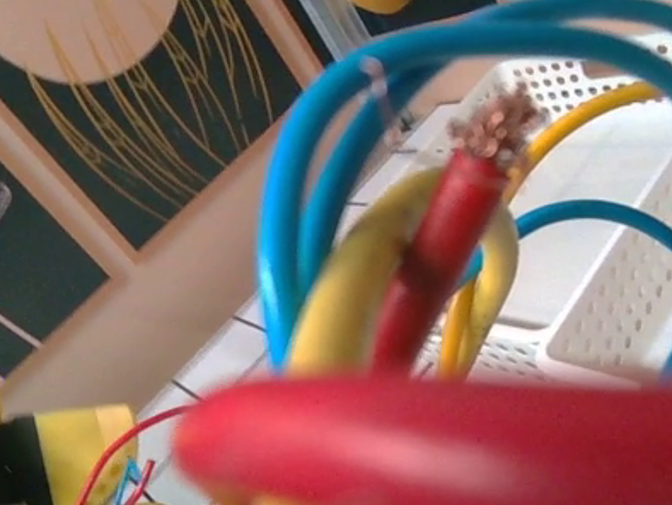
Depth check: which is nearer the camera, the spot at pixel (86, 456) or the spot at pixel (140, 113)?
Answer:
spot at pixel (86, 456)
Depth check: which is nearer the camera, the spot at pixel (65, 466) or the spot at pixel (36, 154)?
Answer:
spot at pixel (65, 466)
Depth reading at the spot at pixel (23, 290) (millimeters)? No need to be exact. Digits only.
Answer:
714
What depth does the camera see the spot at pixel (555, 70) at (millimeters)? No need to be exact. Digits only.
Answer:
660
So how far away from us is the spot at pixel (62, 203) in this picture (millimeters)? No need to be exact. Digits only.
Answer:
731
